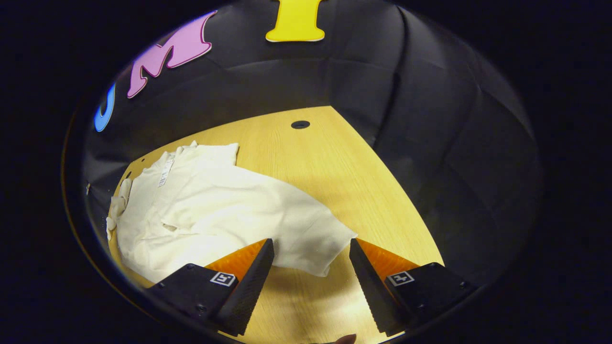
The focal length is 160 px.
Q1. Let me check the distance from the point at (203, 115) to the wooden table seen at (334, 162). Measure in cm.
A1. 49.2 cm.

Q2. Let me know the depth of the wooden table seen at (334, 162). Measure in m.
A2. 0.295 m.

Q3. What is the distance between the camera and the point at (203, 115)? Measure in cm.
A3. 41.7 cm.

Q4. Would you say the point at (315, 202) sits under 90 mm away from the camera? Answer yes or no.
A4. No.

